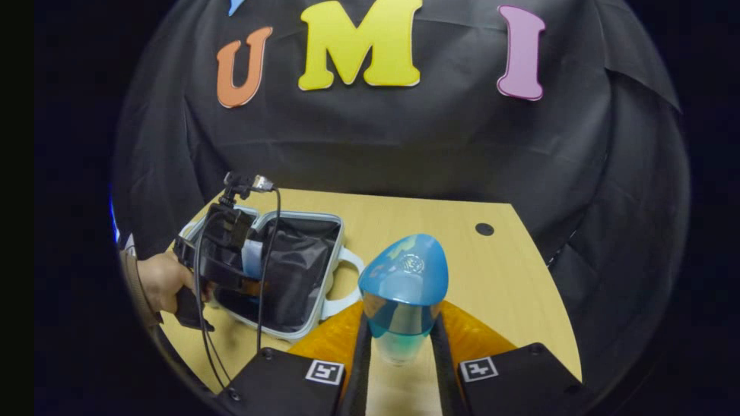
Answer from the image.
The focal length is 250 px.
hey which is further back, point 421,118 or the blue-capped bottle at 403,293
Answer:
Point 421,118.
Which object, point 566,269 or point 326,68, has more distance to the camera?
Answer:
Point 566,269.
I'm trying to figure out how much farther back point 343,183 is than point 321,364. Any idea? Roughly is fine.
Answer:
70 centimetres.
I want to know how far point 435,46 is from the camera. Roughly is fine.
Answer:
47 centimetres.
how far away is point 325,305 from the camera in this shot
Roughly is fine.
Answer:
39 centimetres.
